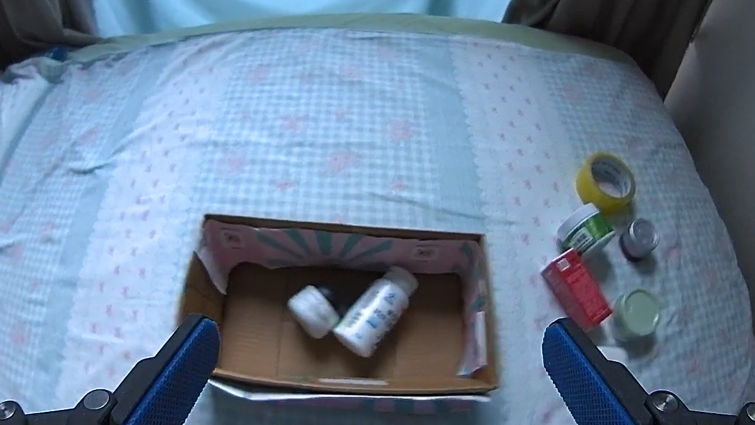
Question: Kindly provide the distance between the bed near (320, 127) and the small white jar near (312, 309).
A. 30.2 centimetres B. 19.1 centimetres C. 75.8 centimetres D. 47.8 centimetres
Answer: A

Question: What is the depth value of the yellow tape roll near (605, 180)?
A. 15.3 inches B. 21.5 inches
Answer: B

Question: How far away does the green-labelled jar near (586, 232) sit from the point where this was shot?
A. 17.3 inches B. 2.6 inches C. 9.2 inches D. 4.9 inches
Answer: A

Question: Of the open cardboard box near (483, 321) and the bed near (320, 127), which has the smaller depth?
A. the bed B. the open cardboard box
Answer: B

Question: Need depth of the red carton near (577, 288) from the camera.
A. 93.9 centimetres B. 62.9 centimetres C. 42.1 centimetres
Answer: C

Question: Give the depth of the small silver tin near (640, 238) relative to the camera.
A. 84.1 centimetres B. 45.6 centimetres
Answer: B

